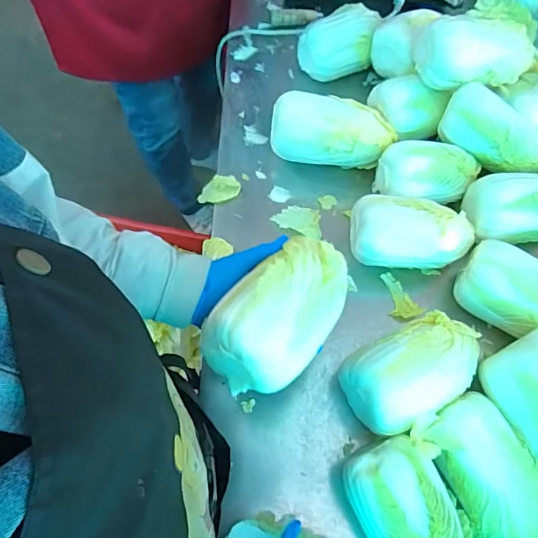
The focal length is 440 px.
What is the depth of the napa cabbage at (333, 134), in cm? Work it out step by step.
Edge pixels: (271, 121), (396, 139)
True span ≈ 18.9 cm
Span in the image = √((396 - 271)² + (139 - 121)²) = 126 px
Depth = focal length × true span / span in the image = 440 × 18.9 / 126 = 66.0 cm
